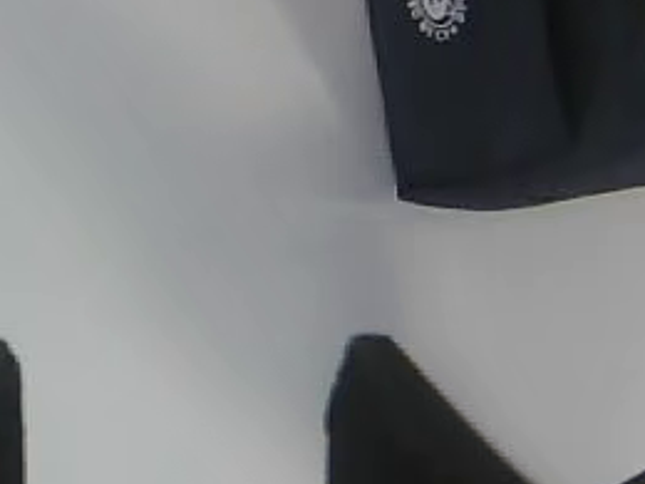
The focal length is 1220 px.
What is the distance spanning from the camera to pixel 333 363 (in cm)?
52.3

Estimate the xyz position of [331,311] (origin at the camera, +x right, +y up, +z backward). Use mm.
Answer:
(3, -29, -525)

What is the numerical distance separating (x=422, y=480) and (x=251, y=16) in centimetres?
45.2

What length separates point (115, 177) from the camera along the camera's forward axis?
1.686ft

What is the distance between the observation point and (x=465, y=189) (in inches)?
19.27

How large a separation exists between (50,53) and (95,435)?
0.16 meters

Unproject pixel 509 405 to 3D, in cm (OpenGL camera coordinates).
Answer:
(7.6, -6.7, -53.5)

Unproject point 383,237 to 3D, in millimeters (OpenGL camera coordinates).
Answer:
(25, 2, -531)

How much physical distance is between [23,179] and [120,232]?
0.05 meters

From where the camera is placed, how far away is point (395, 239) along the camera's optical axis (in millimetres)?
532

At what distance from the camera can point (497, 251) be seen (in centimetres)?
53.9

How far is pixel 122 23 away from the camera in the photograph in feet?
1.70

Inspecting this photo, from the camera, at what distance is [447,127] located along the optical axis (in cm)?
48.5

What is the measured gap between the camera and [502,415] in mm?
534

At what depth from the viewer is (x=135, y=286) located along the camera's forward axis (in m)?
0.51
